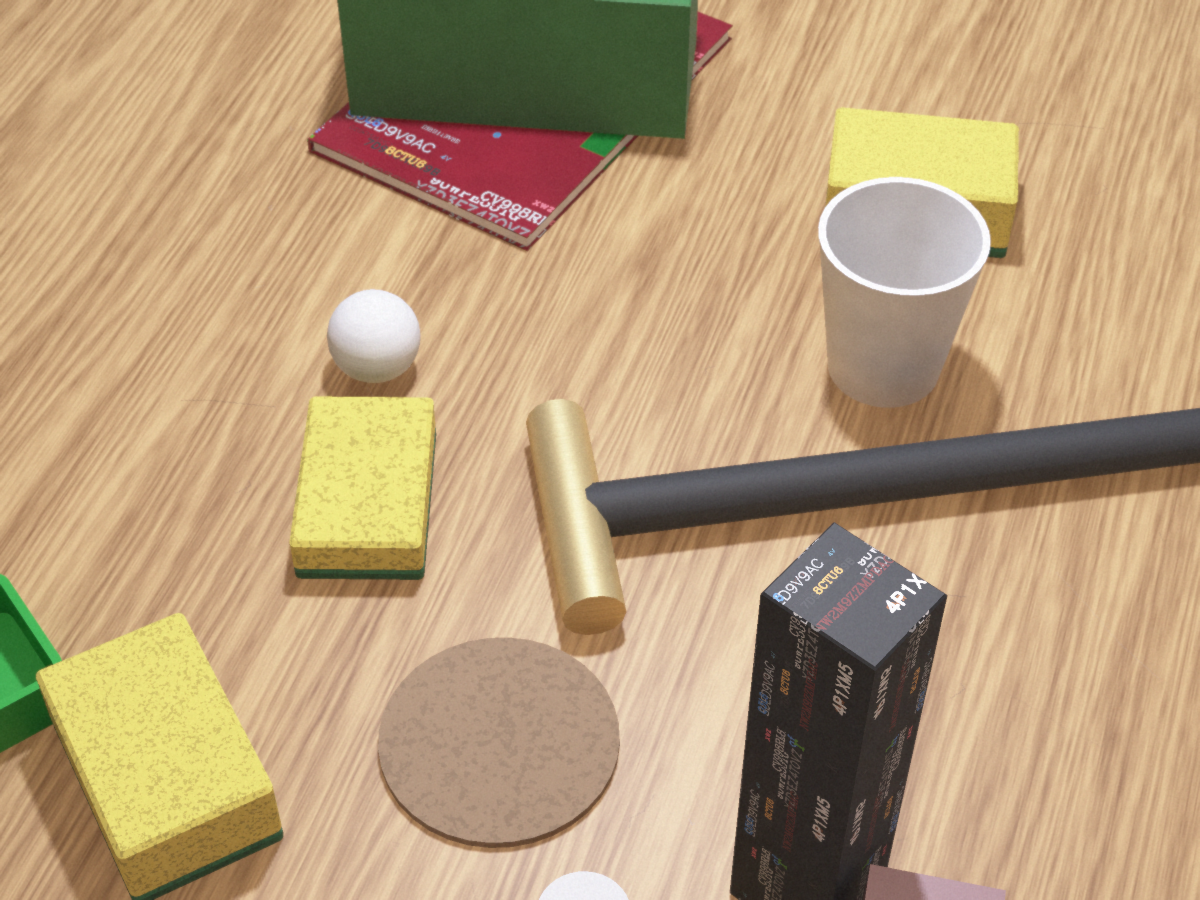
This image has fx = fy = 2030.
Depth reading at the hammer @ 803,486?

Approx. 87.3 cm

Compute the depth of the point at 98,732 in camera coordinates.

Approx. 77.2 cm

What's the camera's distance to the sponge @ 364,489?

Approx. 86.8 cm

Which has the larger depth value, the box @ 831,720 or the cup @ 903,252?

The cup

